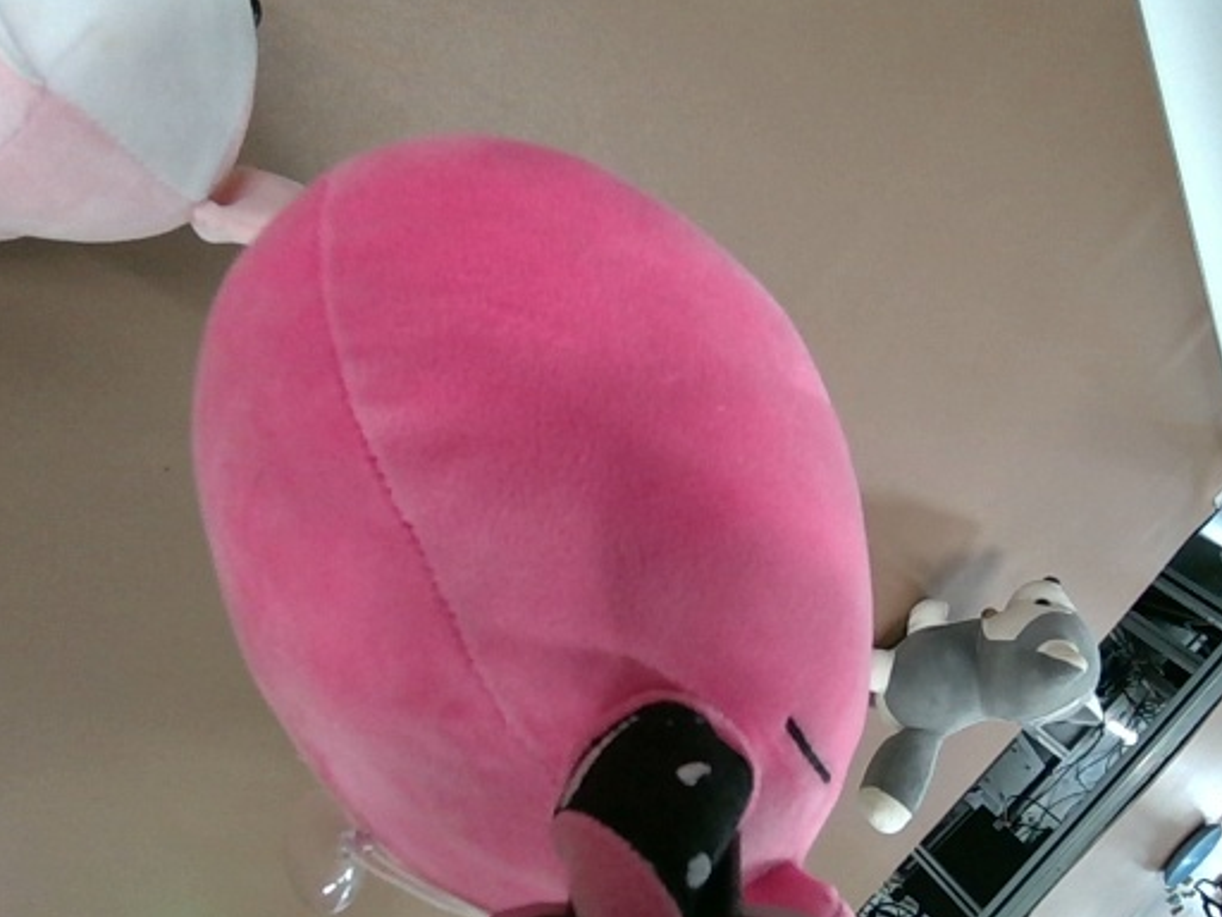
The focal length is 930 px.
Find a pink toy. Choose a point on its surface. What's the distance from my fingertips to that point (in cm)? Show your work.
Where the fingertips would meet: at (665, 904), depth ≈ 16.4 cm
Pink toy: at (528, 478), depth ≈ 14.8 cm
Ahead = object depth − fingertip depth = 14.8 − 16.4 = -1.6 cm
Right of the fingertips ≈ -2.1 cm
Down from the fingertips ≈ -7.4 cm
Distance = √(ahead² + right² + down²) = √((-1.6)² + (-2.1)² + (-7.4)²) = 7.9 cm
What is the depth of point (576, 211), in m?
0.171
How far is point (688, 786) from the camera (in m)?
0.127
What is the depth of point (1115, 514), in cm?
100.5
